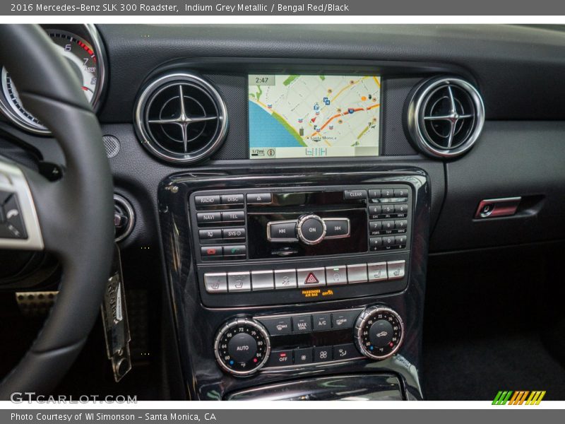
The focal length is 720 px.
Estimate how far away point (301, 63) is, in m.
0.635
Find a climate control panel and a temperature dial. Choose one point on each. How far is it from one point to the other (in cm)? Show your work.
Climate control panel: pixel (307, 338), depth: about 62.3 cm
Temperature dial: pixel (242, 346), depth: about 60.6 cm
Difference across the image: about 5.5 cm
Depth difference = 62.3 - 60.6 = 1.7 cm
Distance = sqrt(difference across the image^2 + depth difference^2) = sqrt(5.5^2 + 1.7^2) = 5.8 cm
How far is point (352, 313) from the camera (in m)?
0.632
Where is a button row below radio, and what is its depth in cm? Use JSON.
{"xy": [303, 278], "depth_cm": 61.9}
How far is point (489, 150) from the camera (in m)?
0.712
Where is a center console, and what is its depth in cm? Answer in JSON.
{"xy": [296, 276], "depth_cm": 61.9}
